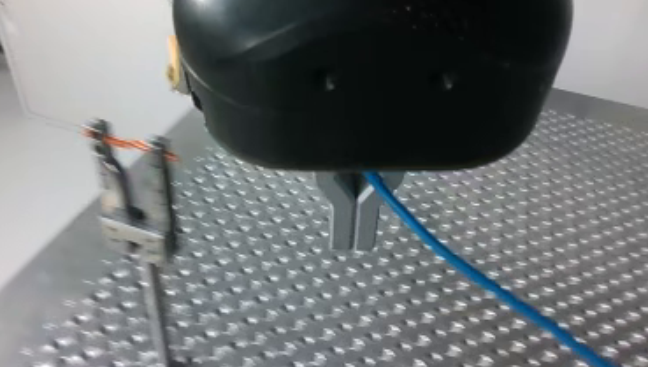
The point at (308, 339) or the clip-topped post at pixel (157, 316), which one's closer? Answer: clip-topped post at pixel (157, 316)
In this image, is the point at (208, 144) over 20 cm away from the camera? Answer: yep
